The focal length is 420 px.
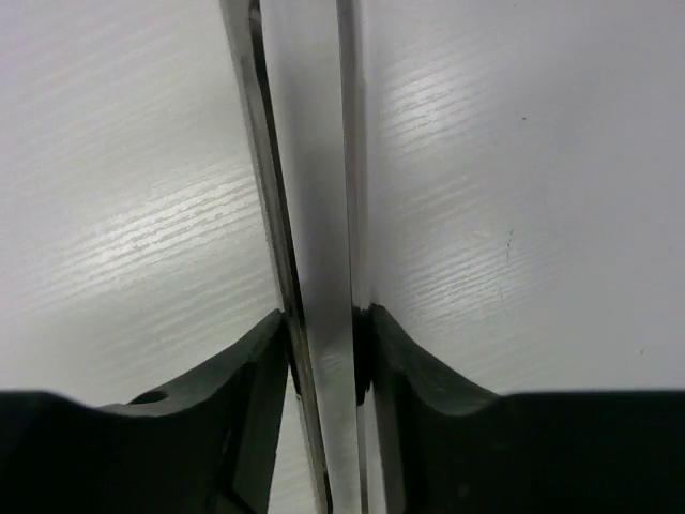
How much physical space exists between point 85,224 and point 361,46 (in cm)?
10.6

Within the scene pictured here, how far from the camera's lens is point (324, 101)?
12.7cm

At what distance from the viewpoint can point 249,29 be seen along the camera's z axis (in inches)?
4.80

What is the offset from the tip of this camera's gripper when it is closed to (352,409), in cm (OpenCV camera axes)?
(0.8, 3.7, 0.8)

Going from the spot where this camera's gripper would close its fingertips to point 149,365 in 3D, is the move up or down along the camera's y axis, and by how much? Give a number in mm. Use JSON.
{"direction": "down", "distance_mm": 20}

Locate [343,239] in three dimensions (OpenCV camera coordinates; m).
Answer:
(-0.001, -0.007, 0.138)

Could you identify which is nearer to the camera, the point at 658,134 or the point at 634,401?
the point at 634,401

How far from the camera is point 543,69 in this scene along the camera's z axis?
126mm

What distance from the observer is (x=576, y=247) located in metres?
0.142

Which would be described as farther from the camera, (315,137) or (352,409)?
(352,409)

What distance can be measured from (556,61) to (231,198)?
0.108m

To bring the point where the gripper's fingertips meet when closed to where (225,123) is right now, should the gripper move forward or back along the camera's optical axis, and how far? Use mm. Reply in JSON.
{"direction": "back", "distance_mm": 19}

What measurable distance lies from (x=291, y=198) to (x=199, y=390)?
7.3 cm

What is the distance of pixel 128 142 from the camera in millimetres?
132

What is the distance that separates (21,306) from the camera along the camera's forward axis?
5.82 inches

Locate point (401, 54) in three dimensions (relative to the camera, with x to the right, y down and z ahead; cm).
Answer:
(1.7, -6.1, 12.5)

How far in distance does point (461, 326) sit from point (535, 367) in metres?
0.034

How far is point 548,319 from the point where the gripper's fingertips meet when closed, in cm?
7.8

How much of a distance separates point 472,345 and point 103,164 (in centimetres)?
13.9

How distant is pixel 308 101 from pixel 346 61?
1.6 cm

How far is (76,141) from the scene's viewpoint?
0.132m

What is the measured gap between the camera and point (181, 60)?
0.125 meters

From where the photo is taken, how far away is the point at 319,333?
14.8 cm

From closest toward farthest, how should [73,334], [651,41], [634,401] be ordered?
[634,401] → [651,41] → [73,334]

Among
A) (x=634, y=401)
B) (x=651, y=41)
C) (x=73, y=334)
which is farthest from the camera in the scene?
(x=73, y=334)

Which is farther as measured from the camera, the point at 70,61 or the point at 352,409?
the point at 352,409

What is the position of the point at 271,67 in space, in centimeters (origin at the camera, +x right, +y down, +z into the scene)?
(-2.2, -5.7, 12.4)
